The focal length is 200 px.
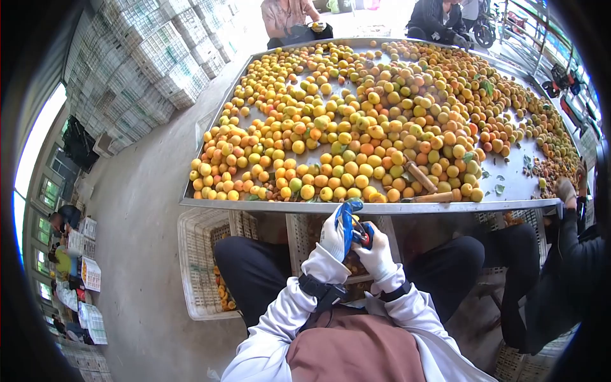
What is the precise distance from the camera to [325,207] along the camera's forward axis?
509 millimetres

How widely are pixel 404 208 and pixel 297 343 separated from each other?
0.382 metres

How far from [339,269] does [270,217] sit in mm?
664

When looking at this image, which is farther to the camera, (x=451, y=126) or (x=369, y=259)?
(x=451, y=126)

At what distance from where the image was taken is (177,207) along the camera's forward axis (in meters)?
1.179

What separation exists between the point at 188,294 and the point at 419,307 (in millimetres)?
874

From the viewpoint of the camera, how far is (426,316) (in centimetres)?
29.6

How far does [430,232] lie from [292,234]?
25.25 inches

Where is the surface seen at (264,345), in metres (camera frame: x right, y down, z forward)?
(-0.089, 0.281, 0.264)

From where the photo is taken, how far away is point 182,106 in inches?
68.39

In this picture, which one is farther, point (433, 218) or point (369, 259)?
point (433, 218)

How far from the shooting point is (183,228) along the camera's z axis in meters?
0.809

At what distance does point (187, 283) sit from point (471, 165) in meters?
1.160

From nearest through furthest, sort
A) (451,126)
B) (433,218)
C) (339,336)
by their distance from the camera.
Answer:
1. (339,336)
2. (451,126)
3. (433,218)

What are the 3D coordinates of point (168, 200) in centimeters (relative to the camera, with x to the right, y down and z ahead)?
(-113.0, 8.0, 121.5)

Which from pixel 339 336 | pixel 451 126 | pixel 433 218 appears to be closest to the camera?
pixel 339 336

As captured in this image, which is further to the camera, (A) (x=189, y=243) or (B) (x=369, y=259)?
(A) (x=189, y=243)

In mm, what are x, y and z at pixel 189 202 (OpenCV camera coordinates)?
(-448, 44, 607)

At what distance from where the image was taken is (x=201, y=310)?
663mm

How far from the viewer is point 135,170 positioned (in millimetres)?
1606

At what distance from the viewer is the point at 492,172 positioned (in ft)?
1.485

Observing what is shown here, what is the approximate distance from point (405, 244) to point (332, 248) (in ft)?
1.903

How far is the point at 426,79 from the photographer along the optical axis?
546mm
